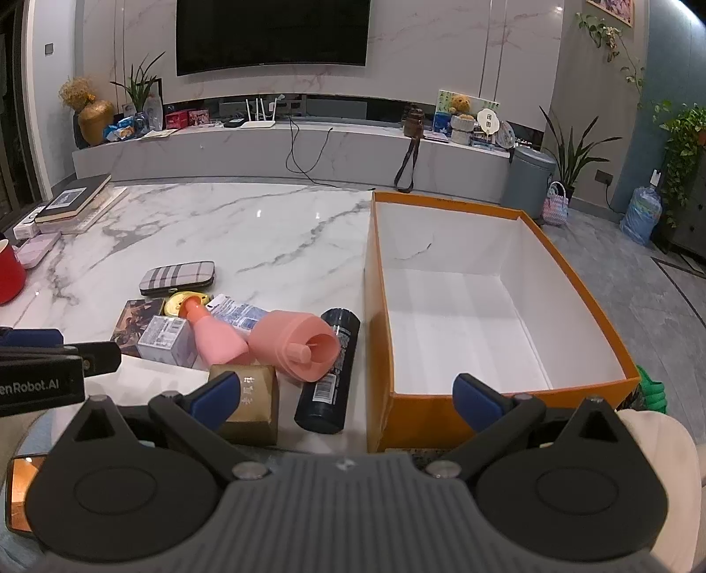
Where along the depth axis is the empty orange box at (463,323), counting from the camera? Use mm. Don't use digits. three hundred eighty-seven millimetres
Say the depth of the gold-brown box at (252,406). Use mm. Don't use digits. two hundred thirty-nine millimetres
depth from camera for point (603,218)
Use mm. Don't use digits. one thousand nine hundred eighteen millimetres
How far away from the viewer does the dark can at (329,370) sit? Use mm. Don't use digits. two hundred eighty-six millimetres
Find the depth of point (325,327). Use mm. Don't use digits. two hundred sixty-seven millimetres
